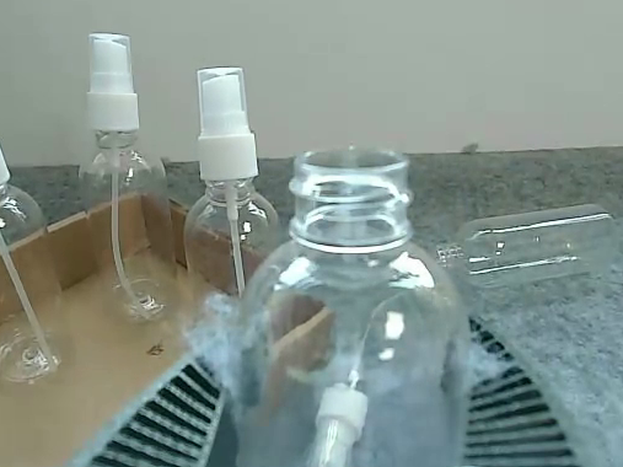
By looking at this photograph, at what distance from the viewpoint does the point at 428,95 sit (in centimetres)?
45.9

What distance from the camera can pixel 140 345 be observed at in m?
0.290

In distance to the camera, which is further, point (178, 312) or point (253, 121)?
point (253, 121)

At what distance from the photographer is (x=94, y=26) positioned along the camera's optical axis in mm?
391

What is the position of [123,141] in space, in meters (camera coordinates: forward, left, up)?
(0.255, 0.087, 0.042)

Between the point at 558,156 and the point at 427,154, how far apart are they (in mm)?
120

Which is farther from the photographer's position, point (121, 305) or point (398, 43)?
point (398, 43)

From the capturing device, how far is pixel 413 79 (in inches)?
17.72

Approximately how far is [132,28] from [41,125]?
10.5 centimetres

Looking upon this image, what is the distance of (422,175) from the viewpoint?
1.552 ft

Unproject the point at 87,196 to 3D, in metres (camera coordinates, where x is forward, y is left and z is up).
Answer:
(0.263, 0.107, 0.018)

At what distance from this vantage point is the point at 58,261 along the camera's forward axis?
1.035 feet

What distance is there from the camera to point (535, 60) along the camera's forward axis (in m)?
0.460

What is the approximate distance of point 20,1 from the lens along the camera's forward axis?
375 millimetres

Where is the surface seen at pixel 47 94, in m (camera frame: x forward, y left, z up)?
(0.409, 0.197, 0.104)

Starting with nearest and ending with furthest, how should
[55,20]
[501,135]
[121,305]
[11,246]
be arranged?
[11,246] < [121,305] < [55,20] < [501,135]

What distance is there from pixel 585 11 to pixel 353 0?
0.186 m

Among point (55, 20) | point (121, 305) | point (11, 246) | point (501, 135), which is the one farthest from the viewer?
point (501, 135)

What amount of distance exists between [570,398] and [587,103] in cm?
31.1

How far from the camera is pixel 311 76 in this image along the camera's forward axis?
1.427 ft

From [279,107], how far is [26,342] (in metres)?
0.263

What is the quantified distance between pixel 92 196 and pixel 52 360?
0.280ft

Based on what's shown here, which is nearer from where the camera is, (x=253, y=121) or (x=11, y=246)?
(x=11, y=246)
